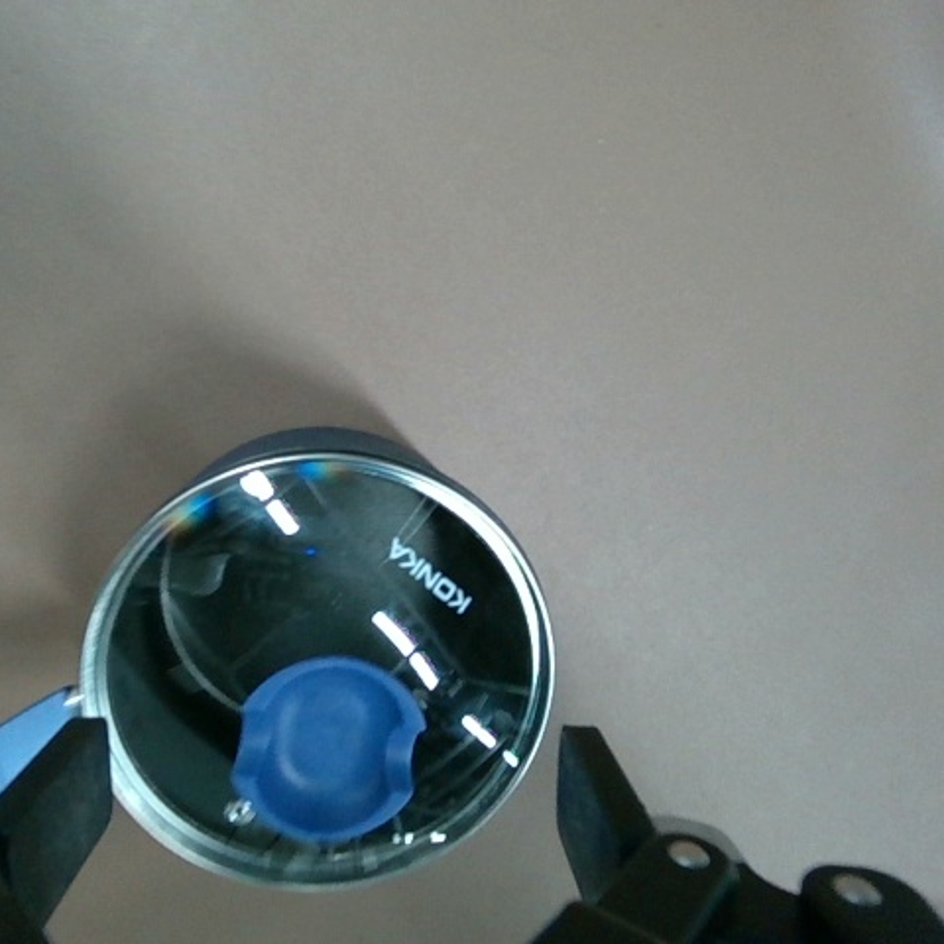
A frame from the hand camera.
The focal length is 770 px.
Would the blue knob go between two walls 3 cm apart?
No.
